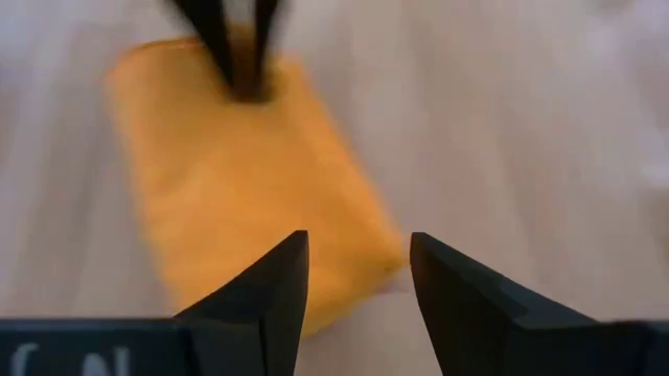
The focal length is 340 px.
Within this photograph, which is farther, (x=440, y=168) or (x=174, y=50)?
(x=440, y=168)

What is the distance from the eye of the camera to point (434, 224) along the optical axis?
0.196 m

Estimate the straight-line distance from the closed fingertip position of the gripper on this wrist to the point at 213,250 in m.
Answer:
0.073

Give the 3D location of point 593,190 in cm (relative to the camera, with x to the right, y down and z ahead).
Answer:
(17.0, 0.1, 22.1)

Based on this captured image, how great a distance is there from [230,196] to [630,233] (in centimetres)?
24.3

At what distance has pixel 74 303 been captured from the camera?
0.511 feet

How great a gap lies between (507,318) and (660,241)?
235 mm

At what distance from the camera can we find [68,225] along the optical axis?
168 millimetres

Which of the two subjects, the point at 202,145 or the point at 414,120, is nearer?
the point at 202,145

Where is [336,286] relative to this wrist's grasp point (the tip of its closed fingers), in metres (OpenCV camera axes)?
(-0.009, 0.022, 0.032)

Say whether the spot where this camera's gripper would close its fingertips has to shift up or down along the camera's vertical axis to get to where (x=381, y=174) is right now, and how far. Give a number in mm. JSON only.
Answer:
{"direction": "up", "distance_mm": 27}

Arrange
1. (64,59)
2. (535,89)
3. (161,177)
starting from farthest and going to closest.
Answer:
1. (535,89)
2. (64,59)
3. (161,177)

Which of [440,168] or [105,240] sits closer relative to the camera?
[105,240]

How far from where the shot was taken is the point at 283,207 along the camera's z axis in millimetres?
155

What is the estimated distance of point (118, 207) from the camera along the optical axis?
175 mm

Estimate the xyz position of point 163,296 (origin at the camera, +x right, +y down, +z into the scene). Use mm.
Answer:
(-81, 51, 162)

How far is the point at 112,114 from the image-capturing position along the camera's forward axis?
0.193m

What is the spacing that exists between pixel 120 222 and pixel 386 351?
14.8 cm

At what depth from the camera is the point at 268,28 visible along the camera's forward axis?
15.4 cm

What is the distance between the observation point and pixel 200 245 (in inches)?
5.77

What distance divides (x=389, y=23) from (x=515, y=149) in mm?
128

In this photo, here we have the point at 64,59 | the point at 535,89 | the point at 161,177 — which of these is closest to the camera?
the point at 161,177

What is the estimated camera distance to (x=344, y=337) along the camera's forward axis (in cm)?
16.7

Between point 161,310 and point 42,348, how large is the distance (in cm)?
14.2

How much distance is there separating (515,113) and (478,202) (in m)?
0.079

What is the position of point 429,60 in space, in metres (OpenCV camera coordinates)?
(0.069, -0.093, 0.243)

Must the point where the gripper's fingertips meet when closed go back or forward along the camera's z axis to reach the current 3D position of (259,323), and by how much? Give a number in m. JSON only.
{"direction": "back", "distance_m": 0.054}
